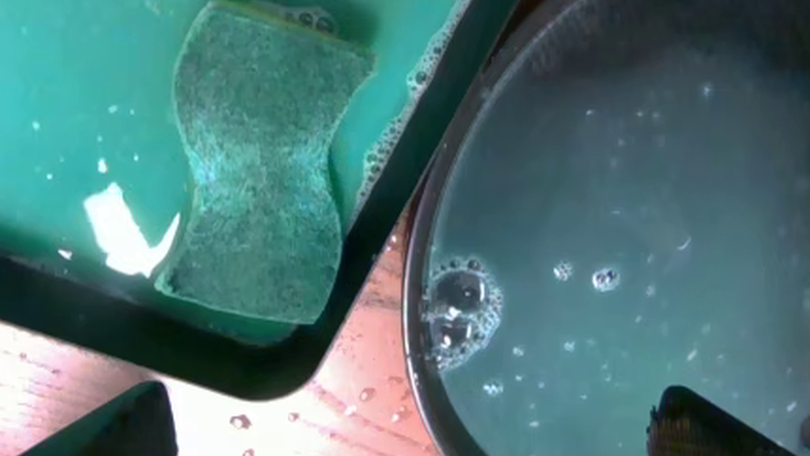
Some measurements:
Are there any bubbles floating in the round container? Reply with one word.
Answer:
Yes
Left or right of the claw is the green tray at (51, 291)?
Answer:
left
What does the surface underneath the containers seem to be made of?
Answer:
It seems to be made of wood, or something with a wood-grain finish.
Along the gripper's forward direction, how far do the fingertips have left to the green tray at (51, 291) in centimetres? Round it.
Answer:
about 13 centimetres
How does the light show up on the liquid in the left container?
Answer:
As a bright white glare
How far are you from the green sponge at (255, 162)? Measure from the fingertips. (in centimetres) Round it.
Answer:
about 15 centimetres
